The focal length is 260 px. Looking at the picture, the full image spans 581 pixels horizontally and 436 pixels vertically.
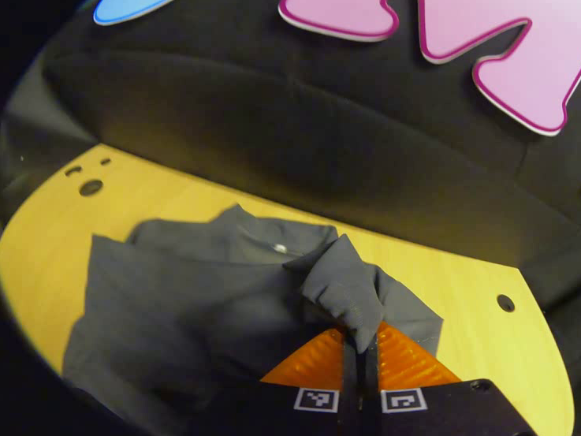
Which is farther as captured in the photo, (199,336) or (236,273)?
(236,273)

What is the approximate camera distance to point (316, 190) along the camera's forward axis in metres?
0.38

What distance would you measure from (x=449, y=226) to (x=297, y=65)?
37.0 centimetres

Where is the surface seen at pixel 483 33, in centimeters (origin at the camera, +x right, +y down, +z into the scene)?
(16.3, -20.6, 12.3)

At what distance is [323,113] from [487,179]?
24.4cm

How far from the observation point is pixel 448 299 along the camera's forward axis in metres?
0.35

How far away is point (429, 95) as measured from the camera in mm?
207

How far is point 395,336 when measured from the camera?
0.11 metres

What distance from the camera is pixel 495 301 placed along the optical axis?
35.5 centimetres

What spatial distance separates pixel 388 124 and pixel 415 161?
7.0 cm

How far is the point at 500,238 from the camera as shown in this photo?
358mm

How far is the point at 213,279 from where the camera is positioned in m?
0.30

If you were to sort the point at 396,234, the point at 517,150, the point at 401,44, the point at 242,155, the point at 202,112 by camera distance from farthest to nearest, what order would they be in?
the point at 396,234
the point at 242,155
the point at 202,112
the point at 517,150
the point at 401,44

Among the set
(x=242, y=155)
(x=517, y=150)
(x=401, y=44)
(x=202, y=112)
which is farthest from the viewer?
(x=242, y=155)

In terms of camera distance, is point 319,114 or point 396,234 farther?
point 396,234

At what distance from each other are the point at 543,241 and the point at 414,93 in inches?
17.92

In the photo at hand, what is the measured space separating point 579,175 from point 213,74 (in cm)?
54.4

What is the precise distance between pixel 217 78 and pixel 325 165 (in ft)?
0.64

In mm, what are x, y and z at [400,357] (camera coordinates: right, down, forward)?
(45, 74, 92)

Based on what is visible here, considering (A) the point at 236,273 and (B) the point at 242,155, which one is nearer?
(A) the point at 236,273

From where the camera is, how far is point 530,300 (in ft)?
1.20

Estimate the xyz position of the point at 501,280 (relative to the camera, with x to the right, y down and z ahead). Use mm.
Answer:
(455, 169, 400)

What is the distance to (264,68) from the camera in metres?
0.23
